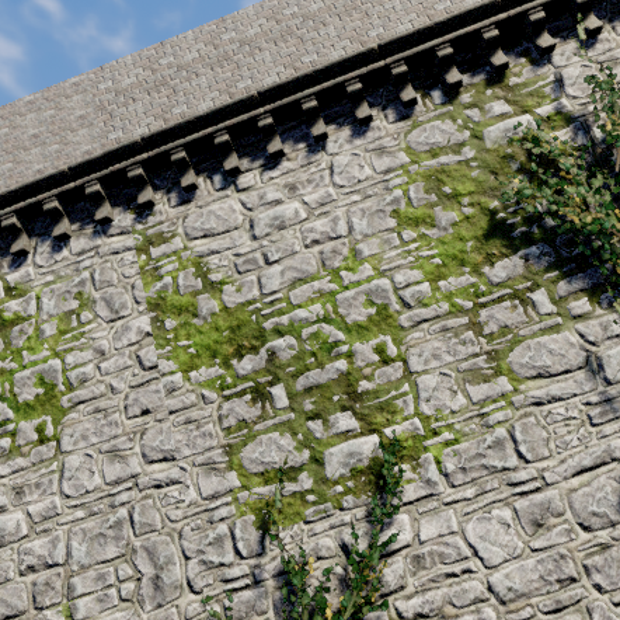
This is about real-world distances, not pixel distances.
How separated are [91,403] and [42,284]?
10.0ft

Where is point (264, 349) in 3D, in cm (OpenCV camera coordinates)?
(-83, 79, 860)

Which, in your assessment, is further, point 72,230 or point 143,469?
point 72,230

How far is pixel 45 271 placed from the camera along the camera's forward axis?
10.5 meters

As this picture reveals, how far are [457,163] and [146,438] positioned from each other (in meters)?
8.03

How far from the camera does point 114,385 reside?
29.9 ft

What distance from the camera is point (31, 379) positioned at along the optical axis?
9.60m

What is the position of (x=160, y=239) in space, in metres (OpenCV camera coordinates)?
(-3.10, -1.44, 10.06)

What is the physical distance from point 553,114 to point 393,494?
26.2 feet

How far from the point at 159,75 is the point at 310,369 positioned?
7.67 meters

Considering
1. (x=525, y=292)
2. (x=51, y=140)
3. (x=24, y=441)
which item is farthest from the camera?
(x=51, y=140)

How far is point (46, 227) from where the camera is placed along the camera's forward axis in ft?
35.7

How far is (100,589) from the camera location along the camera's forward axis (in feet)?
25.5

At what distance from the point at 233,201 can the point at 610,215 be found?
7.28 m

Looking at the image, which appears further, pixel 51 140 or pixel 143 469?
pixel 51 140

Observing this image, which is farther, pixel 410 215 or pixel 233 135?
pixel 233 135

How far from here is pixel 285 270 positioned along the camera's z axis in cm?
908

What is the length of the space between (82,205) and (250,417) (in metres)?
6.40

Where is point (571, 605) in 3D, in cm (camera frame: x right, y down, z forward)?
(389, 440, 597)

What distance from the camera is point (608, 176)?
26.1ft

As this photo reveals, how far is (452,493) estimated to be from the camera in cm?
691

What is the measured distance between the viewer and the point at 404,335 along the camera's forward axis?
8027 mm

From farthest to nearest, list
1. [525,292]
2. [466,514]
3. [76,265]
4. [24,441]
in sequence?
[76,265]
[24,441]
[525,292]
[466,514]
